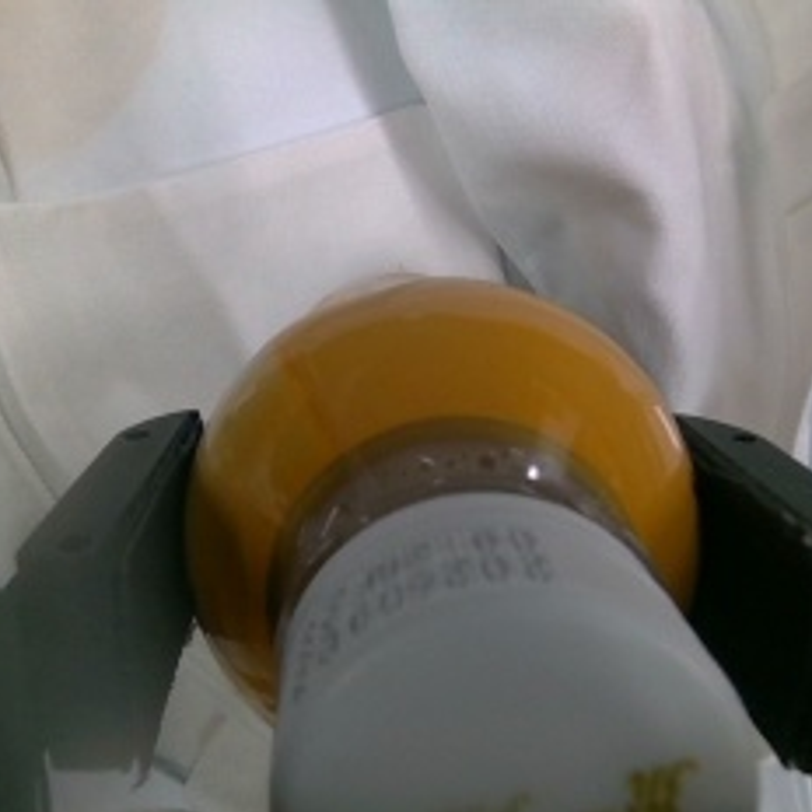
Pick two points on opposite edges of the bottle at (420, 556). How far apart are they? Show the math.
Physical size ≈ 5.8 cm
Edges: (190, 556), (694, 556)
Apparent size = 694 − 190 = 504 px
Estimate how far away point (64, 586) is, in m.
0.071
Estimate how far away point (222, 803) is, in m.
0.156
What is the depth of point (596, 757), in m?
0.054
